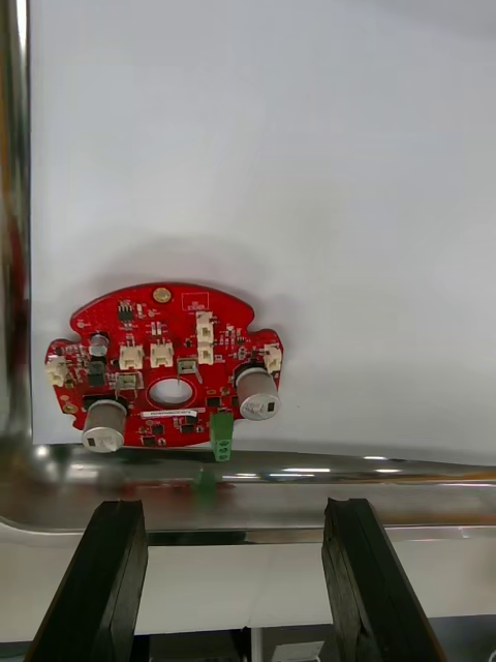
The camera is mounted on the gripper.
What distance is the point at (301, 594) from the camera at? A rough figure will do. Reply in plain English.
The distance between the lens and the point at (301, 594) is 270 millimeters.
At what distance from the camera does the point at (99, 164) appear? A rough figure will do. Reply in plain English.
The distance between the camera and the point at (99, 164) comes out to 134 millimeters.
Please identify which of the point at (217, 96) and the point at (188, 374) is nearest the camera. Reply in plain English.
Looking at the point at (217, 96) and the point at (188, 374), the camera sits closer to the point at (217, 96).
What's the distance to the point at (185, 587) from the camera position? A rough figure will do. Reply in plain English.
From the viewpoint of this photo, the point at (185, 587) is 247 millimeters away.
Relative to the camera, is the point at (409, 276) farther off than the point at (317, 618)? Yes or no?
no
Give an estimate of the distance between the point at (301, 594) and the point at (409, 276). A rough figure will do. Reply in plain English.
Taking depth into account, the point at (301, 594) and the point at (409, 276) are 227 millimeters apart.
